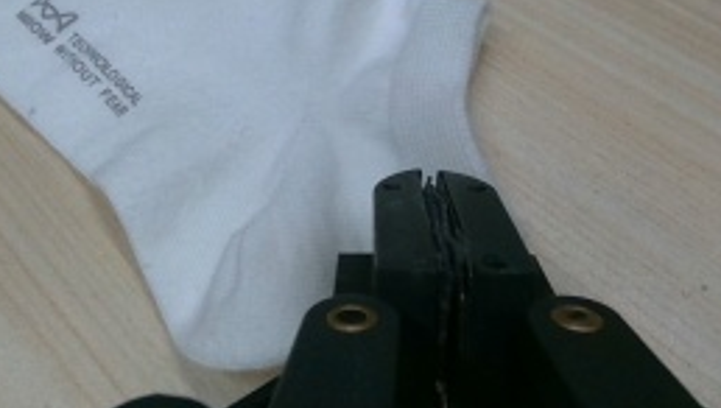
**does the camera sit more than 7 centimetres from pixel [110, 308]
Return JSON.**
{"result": true}

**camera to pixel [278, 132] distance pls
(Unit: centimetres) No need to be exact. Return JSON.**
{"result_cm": 11}

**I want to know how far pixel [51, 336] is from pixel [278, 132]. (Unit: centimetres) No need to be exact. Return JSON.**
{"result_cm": 6}

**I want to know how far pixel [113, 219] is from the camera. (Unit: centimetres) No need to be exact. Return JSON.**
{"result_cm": 11}

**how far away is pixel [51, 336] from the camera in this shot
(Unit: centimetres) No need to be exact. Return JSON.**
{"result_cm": 11}

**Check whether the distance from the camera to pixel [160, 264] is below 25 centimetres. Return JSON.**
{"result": true}

